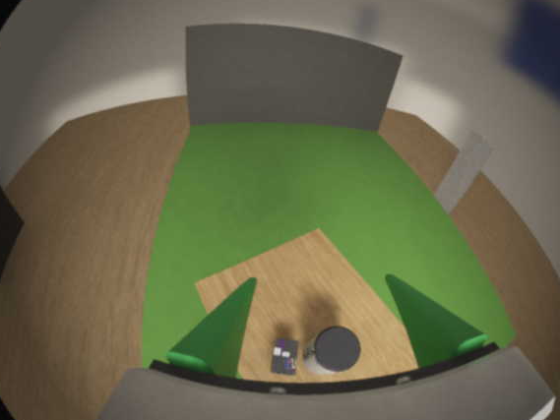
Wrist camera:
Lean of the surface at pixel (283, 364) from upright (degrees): 90
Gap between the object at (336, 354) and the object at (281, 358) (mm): 14
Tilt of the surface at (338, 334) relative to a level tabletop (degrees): 0
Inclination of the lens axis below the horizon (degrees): 46
